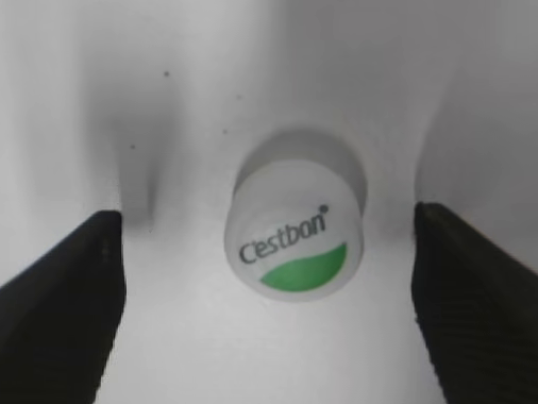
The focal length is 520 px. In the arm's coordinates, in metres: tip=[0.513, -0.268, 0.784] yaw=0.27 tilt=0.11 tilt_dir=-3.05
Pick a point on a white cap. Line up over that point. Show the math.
White cap: at (298, 229)
Where the gripper would land: (268, 249)
Gap right in the image ≈ 0.007 m
Gap up in the image ≈ 0.009 m
Image right, in the arm's axes = (cos(yaw), sin(yaw)) = (cos(0.27), sin(0.27)) = (0.964, 0.267)
Image up, in the arm's axes = (-sin(yaw), cos(yaw)) = (-0.267, 0.964)
Move = gap right × image right + gap up × image up = 0.007 × (0.964, 0.267) + 0.009 × (-0.267, 0.964) = (0.004, 0.011) m
Goal = tip + move = (0.513, -0.268) + (0.004, 0.011) = (0.517, -0.257) m
Length of the move = √(0.004² + 0.011²) = 0.012 m
Lined up before the move (within 0.02 m)? 0.012 < 0.02, so yes
